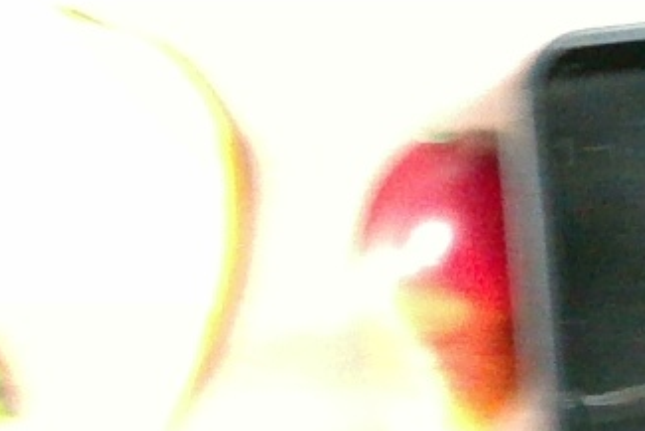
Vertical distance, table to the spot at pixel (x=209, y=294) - 0mm.
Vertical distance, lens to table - 289mm.
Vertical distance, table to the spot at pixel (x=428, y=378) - 53mm.
